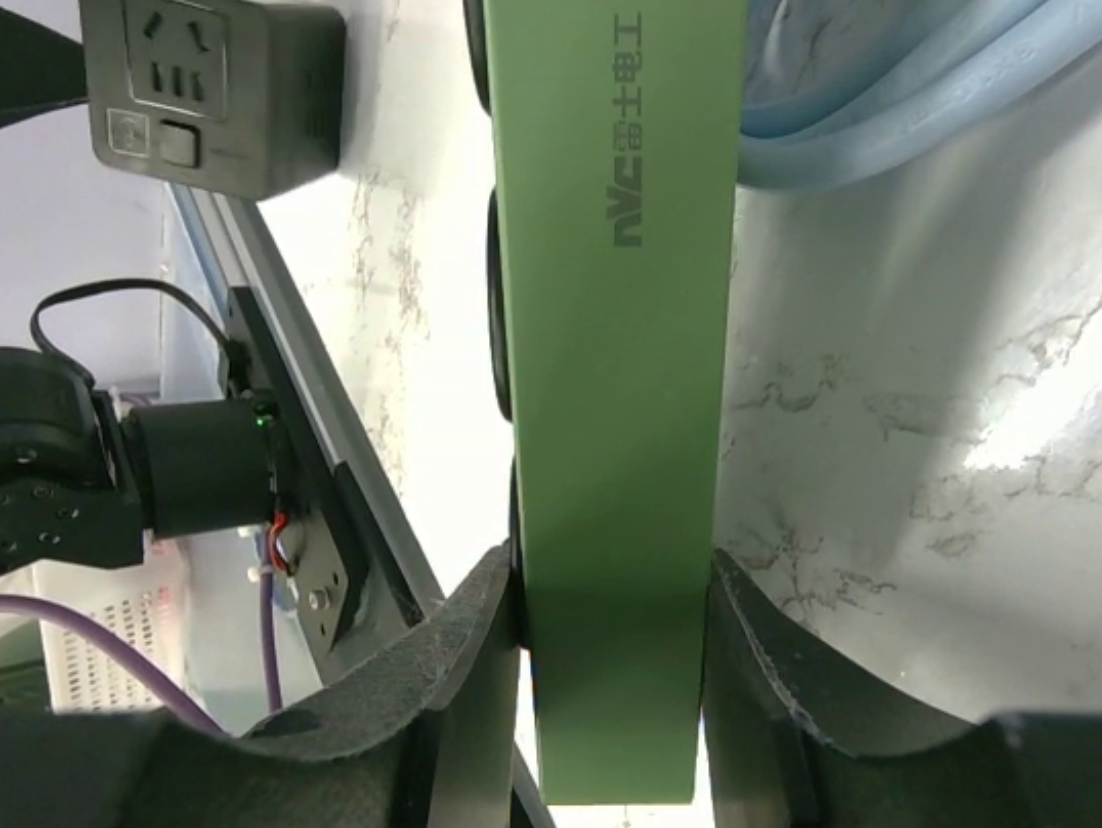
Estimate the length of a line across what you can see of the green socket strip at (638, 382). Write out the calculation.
True size ≈ 2.8 cm
Edge pixels: (511, 382), (722, 382)
Size in the image = 722 - 511 = 211 px
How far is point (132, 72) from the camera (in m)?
0.254
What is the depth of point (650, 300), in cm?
10.0
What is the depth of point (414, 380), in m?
0.280
